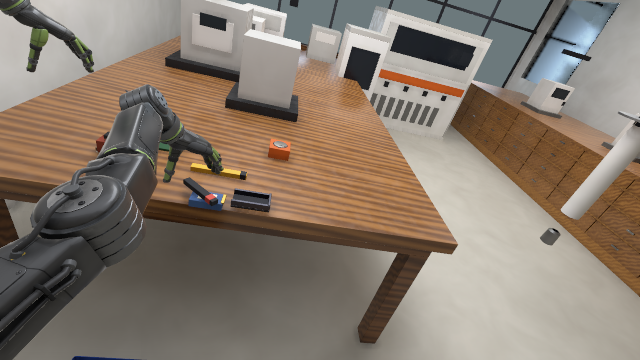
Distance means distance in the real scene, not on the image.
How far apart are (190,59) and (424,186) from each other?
2.696 m

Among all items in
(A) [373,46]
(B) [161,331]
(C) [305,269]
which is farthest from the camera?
(A) [373,46]

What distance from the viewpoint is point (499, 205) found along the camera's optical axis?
3.559 meters

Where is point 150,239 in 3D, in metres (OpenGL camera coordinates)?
(-1.084, -0.380, -1.920)

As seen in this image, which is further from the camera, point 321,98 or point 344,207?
point 321,98

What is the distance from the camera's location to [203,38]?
2.156 metres

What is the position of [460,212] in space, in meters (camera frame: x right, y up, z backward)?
(1.493, -0.345, -3.191)

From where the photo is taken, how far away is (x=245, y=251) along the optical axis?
6.659 feet

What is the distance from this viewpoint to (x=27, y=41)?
1764 millimetres

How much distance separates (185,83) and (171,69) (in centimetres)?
28.1

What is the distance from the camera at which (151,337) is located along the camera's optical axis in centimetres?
144.6

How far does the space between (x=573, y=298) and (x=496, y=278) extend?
672mm

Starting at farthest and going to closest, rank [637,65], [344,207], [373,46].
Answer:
1. [637,65]
2. [373,46]
3. [344,207]

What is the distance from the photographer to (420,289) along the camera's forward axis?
213.3 cm

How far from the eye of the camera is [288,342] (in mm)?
1588

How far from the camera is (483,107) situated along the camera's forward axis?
5161mm

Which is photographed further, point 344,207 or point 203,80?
point 203,80

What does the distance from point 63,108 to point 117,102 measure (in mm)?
227

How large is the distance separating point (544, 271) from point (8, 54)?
414.3cm

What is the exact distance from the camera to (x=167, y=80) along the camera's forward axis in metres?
1.954

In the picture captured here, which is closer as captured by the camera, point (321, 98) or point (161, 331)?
point (161, 331)

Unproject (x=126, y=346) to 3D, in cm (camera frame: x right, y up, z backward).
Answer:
(-89.4, -76.9, -138.8)

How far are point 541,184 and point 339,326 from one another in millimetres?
3524
